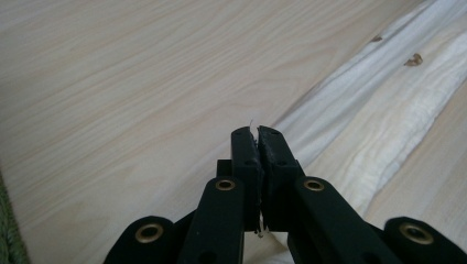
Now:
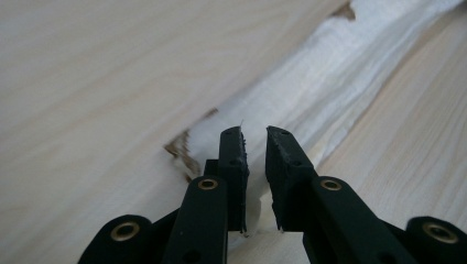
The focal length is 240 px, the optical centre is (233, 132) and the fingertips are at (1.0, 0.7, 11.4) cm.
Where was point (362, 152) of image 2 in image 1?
[417, 187]
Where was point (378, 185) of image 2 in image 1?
[436, 222]
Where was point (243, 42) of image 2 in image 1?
[294, 75]
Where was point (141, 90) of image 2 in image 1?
[202, 117]
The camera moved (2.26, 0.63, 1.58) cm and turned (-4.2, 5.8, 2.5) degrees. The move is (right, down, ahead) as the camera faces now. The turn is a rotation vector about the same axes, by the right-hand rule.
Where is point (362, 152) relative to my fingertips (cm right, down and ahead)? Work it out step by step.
In image 1: (417, 187)
Lens distortion: small
Corrected for the turn = (417, 187) rotated by (4.2, -5.8, -2.5) degrees = (381, 159)
Disparity in x = 381 - 362 = 19 px
Pixels from centre = 381 - 233 = 148 px
Depth = (focal length * move right - pixels from centre * move ahead) / disparity = (240 * 2.26 - 148 * 1.58) / 19 = (542.4 - 233.84) / 19 = 308.56 / 19 = 16.2 cm
Right of the camera = (x - centre x) * depth / focal length = (362 - 233) * 16.2 / 240 = 8.7 cm
Down from the camera = (y - centre y) * depth / focal length = (152 - 132) * 16.2 / 240 = 1.4 cm
Offset = (right, down, depth) - fingertips = (8.7, 1.4, 16.2) - (1.0, 0.7, 11.4) = (7.7, 0.7, 4.8) cm
If I closed now, would that point be between the fingertips? no
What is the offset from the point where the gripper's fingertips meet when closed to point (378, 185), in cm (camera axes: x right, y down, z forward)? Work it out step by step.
In image 1: (436, 222)
Lens distortion: small
Corrected for the turn = (436, 222) rotated by (4.2, -5.8, -2.5) degrees = (397, 189)
Disparity in x = 397 - 378 = 19 px
Pixels from centre = 397 - 233 = 164 px
Depth = (focal length * move right - pixels from centre * move ahead) / disparity = (240 * 2.26 - 164 * 1.58) / 19 = (542.4 - 259.12) / 19 = 283.28 / 19 = 14.9 cm
Right of the camera = (x - centre x) * depth / focal length = (378 - 233) * 14.9 / 240 = 9.0 cm
Down from the camera = (y - centre y) * depth / focal length = (185 - 132) * 14.9 / 240 = 3.3 cm
Offset = (right, down, depth) - fingertips = (9.0, 3.3, 14.9) - (1.0, 0.7, 11.4) = (8.0, 2.6, 3.5) cm
If I closed now, would that point be between the fingertips? no
